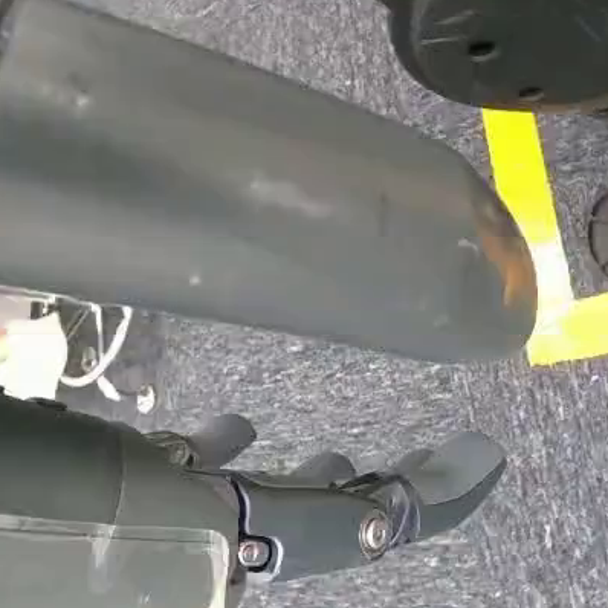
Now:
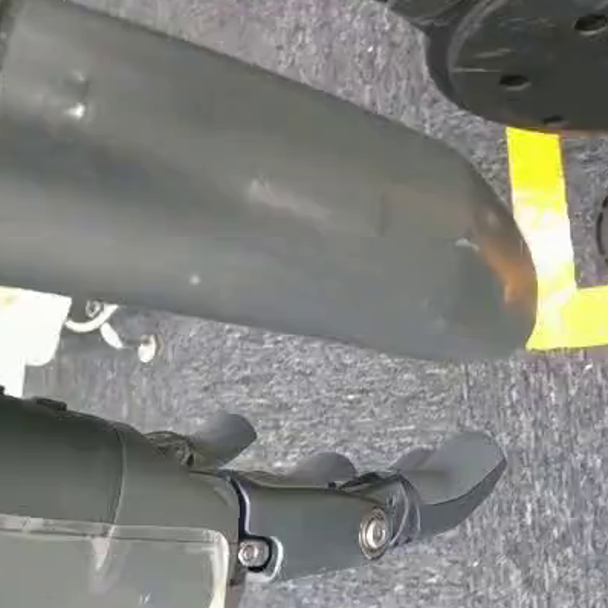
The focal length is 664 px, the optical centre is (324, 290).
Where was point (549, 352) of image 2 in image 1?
[552, 366]
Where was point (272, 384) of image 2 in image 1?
[275, 424]
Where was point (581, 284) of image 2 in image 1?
[579, 294]
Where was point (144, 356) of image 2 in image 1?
[143, 407]
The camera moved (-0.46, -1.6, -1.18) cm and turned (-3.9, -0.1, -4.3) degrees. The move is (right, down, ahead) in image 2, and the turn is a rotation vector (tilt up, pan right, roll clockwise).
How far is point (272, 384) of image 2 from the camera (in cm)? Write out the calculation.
In image 1: (275, 424)
Lens distortion: small
Without the rotation = (275, 424) rotated by (3.9, 0.1, 4.3) degrees = (269, 374)
Parallax in y = 374 - 384 = -10 px
Pixels from centre = 374 - 290 = 84 px
Depth = (focal length * move down - pixels from centre * move ahead) / parallax = (664 * (-1.6) - 84 * (-1.18)) / (-10) = (-1062.4 - (-99.12)) / (-10) = -963.28 / (-10) = 96.3 cm
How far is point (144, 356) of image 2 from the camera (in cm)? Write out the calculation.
In image 1: (143, 407)
Lens distortion: small
Without the rotation = (143, 407) rotated by (3.9, 0.1, 4.3) degrees = (139, 347)
Parallax in y = 347 - 356 = -9 px, too small to triangulate
Depth by eye ≈ 114.9 cm
